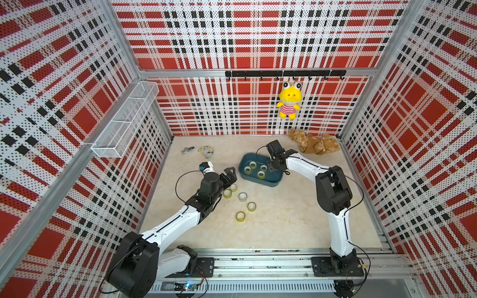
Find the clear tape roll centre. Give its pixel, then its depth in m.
(242, 196), 0.953 m
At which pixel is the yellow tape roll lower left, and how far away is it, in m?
(240, 216), 0.890 m
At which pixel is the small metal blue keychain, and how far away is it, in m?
(186, 150), 1.145 m
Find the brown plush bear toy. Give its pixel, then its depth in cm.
(307, 144), 107.9 cm
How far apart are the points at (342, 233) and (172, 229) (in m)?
0.537
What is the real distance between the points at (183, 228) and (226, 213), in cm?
38.0
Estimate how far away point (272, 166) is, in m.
0.916
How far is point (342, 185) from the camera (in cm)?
57.5
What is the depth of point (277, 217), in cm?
89.0
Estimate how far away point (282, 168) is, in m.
0.925
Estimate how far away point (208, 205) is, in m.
0.632
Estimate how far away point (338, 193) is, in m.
0.571
